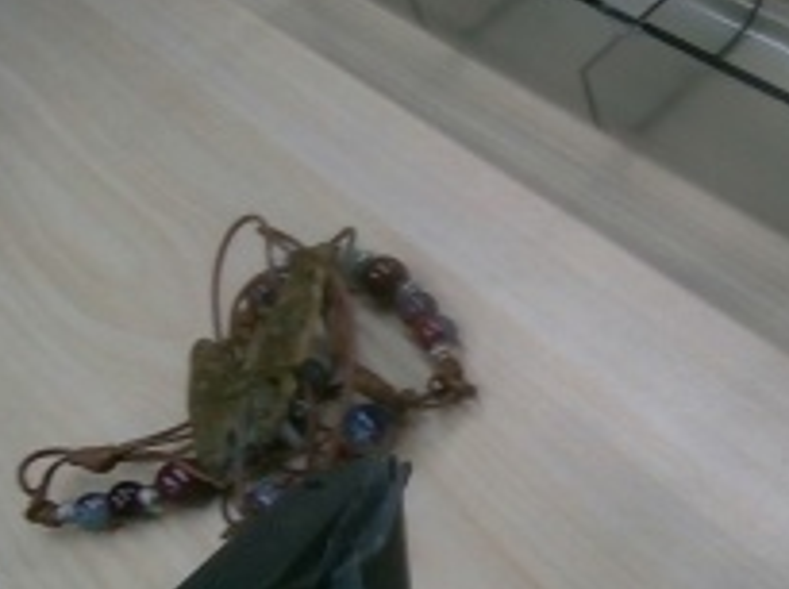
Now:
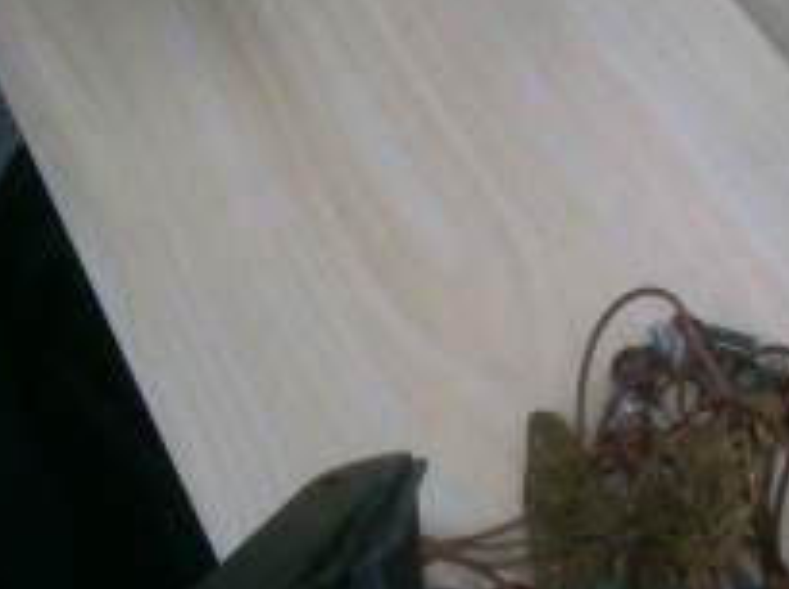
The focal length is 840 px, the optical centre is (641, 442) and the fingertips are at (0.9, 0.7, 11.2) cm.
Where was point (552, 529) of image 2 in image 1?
[202, 408]
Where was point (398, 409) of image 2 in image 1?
[92, 382]
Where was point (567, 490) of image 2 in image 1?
[209, 376]
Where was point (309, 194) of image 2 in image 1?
[13, 259]
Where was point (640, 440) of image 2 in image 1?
[254, 320]
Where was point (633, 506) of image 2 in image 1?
[249, 364]
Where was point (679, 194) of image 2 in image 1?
[293, 181]
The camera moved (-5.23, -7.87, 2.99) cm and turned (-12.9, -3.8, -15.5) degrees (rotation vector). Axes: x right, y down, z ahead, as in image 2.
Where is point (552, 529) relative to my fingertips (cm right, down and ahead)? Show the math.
Same point in image 1: (202, 408)
Lens distortion: small
With the camera's turn undone = (202, 408) rotated by (12.9, 3.8, 15.5) degrees = (301, 107)
Disparity in y = 107 - 529 = -422 px
Pixels from centre = 107 - 442 = -335 px
Depth = (focal length × move down - pixels from centre × move ahead) / disparity = (840 × (-7.87) - (-335) × 2.99) / (-422) = (-6610.8 - (-1001.65)) / (-422) = -5609.15 / (-422) = 13.3 cm
Right of the camera = (x - centre x) × depth / focal length = (552 - 641) × 13.3 / 840 = -1.4 cm
Down from the camera = (y - centre y) × depth / focal length = (529 - 442) × 13.3 / 840 = 1.4 cm
From the fingertips = (right, down, depth) - fingertips = (-1.4, 1.4, 13.3) - (0.9, 0.7, 11.2) = (-2.3, 0.7, 2.1) cm
Between the fingers? no
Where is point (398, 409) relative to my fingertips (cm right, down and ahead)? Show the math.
Same point in image 1: (92, 382)
Lens distortion: small
With the camera's turn undone = (92, 382) rotated by (12.9, 3.8, 15.5) degrees = (199, 50)
Disparity in y = 50 - 409 = -359 px
Pixels from centre = 50 - 442 = -392 px
Depth = (focal length × move down - pixels from centre × move ahead) / disparity = (840 × (-7.87) - (-392) × 2.99) / (-359) = (-6610.8 - (-1172.08)) / (-359) = -5438.72 / (-359) = 15.1 cm
Right of the camera = (x - centre x) × depth / focal length = (398 - 641) × 15.1 / 840 = -4.4 cm
Down from the camera = (y - centre y) × depth / focal length = (409 - 442) × 15.1 / 840 = -0.6 cm
From the fingertips = (right, down, depth) - fingertips = (-4.4, -0.6, 15.1) - (0.9, 0.7, 11.2) = (-5.3, -1.3, 3.9) cm
Between the fingers? no
